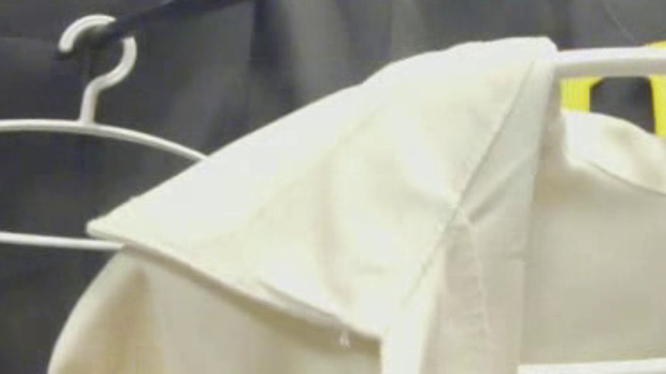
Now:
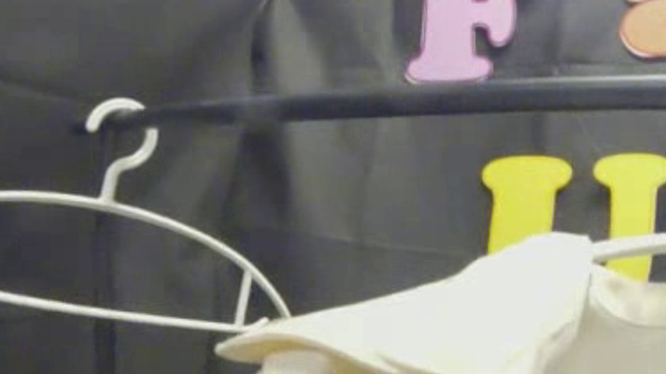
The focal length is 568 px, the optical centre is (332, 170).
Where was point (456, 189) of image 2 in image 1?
hidden
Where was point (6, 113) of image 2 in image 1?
out of view
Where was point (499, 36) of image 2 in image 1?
out of view
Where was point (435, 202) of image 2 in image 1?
hidden
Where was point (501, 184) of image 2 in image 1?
hidden
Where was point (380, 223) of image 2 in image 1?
hidden
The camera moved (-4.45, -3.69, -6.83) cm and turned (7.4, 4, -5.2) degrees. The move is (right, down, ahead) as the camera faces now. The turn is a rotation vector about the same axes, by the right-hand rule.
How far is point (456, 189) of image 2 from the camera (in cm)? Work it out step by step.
Same point in image 1: hidden, so can't triangulate
Depth by eye ≈ 105.3 cm
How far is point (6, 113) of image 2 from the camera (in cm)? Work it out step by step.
Same point in image 1: out of view, so can't triangulate
Depth by eye ≈ 85.8 cm
